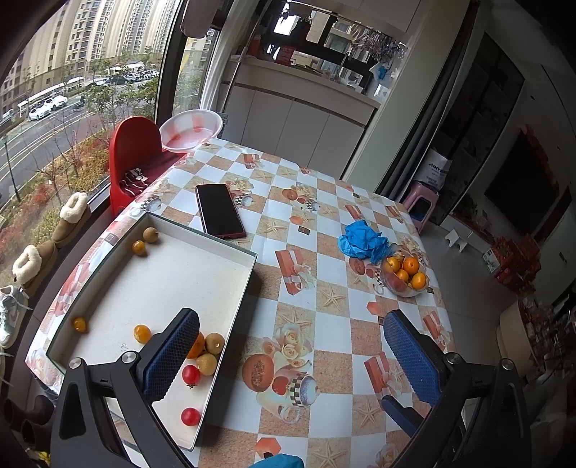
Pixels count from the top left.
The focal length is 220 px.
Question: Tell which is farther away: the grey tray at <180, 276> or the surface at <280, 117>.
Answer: surface at <280, 117>

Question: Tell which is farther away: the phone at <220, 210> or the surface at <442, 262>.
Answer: surface at <442, 262>

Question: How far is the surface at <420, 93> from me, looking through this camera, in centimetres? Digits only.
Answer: 106.0

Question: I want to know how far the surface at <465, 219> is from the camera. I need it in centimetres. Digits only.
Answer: 209.7

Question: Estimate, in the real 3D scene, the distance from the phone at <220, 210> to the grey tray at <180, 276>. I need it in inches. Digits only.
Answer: 6.7

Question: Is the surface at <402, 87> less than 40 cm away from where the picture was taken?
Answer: no

